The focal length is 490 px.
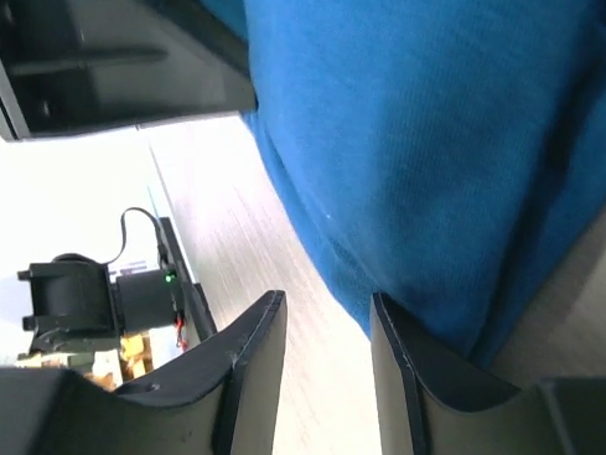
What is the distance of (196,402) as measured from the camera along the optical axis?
62mm

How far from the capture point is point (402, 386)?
79mm

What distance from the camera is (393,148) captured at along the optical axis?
110 mm

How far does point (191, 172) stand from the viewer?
0.420 m

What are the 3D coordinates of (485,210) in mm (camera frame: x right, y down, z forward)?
(39, -4, 102)

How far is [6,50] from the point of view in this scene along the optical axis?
158 millimetres

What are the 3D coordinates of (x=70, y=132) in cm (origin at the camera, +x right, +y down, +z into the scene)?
(-8.3, -3.4, 18.0)

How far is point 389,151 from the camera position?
0.367ft

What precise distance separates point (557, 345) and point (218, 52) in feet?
0.477

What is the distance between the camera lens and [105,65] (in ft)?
0.566

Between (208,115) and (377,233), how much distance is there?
0.308ft

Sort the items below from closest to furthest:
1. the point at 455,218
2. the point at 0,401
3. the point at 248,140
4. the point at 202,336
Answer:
the point at 0,401, the point at 455,218, the point at 248,140, the point at 202,336

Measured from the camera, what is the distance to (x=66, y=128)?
7.06 inches

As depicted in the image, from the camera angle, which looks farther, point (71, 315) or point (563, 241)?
point (71, 315)

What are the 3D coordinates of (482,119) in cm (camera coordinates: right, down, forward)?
(3.6, -2.2, 9.5)

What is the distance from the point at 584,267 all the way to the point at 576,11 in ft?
0.151

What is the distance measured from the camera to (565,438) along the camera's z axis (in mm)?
31

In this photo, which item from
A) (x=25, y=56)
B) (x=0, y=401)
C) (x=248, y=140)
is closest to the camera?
(x=0, y=401)

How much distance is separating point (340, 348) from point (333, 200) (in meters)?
0.084

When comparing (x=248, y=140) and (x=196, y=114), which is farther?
(x=248, y=140)

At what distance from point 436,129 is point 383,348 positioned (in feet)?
0.166

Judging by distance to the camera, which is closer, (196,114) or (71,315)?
(196,114)

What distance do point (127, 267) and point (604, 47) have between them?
1.716 feet
